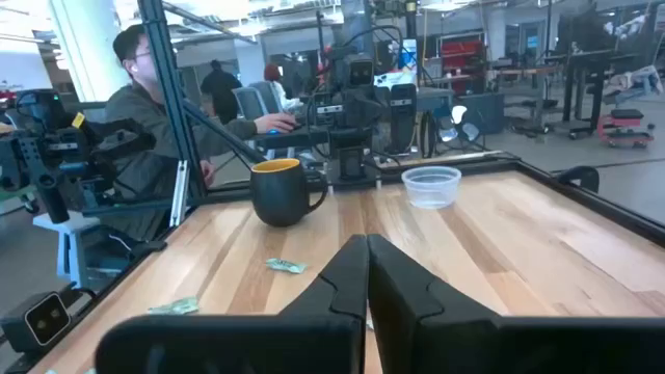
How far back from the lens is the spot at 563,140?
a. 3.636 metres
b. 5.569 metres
a.
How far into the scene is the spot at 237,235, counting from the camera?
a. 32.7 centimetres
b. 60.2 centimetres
b.
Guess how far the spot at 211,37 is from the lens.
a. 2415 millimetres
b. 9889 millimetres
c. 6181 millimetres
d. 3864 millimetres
d.
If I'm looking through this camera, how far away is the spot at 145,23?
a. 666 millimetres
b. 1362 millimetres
a.
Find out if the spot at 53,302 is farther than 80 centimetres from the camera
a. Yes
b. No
b.
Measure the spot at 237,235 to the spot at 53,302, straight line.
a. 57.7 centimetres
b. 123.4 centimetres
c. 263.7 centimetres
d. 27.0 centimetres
d.
